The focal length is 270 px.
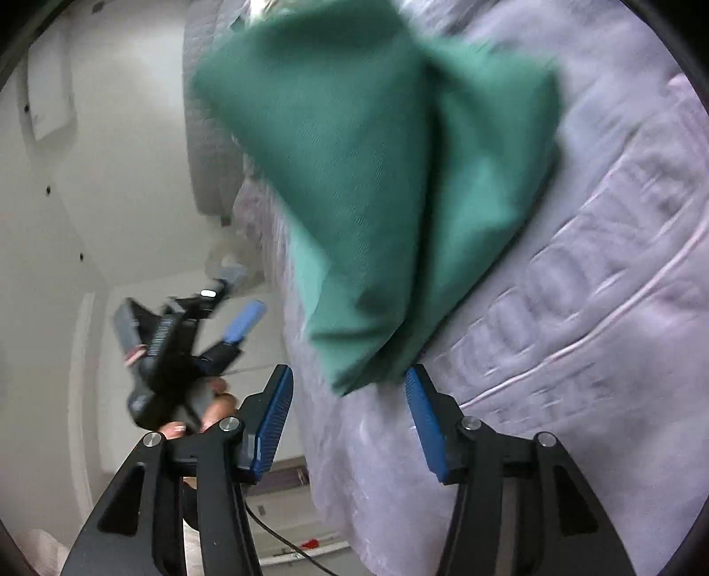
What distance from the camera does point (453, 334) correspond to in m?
0.135

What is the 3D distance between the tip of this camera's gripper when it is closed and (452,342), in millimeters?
55

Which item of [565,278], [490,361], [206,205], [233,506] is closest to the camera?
[233,506]

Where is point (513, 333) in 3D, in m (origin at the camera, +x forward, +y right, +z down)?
(0.099, 0.068, 0.013)

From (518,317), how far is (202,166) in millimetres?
1870

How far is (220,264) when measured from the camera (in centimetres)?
213.7

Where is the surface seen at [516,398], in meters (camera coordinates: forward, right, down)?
(0.097, 0.072, 0.042)

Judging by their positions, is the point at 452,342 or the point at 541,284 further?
the point at 452,342

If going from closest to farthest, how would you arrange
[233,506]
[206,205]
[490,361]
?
1. [233,506]
2. [490,361]
3. [206,205]

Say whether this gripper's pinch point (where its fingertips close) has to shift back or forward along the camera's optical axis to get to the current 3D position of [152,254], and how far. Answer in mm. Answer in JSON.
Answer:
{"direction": "forward", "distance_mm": 1756}

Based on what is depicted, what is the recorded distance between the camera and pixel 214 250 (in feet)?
6.844

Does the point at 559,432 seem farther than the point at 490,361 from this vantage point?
No

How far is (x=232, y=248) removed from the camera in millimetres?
2095

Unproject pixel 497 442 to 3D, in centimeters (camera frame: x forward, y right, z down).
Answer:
(6.6, 4.4, 4.2)

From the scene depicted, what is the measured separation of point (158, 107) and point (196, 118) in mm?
338

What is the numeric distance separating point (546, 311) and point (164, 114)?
196.4 centimetres

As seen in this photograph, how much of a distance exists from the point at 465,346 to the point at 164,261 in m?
2.566

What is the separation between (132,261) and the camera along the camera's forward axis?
5.994 feet

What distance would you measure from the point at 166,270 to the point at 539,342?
2678 millimetres

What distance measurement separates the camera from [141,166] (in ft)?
4.211

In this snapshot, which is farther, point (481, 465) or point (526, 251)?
point (526, 251)

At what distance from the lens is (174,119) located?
1.155 meters

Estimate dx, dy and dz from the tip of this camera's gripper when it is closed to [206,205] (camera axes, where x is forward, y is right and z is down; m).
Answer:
(1.560, -1.037, -0.727)

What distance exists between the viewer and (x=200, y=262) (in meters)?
2.207

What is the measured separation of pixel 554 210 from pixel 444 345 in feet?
0.298

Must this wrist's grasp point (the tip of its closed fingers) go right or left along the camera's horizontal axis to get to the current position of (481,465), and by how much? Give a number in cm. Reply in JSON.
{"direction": "right", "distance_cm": 3.5}

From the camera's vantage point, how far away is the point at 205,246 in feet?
6.870
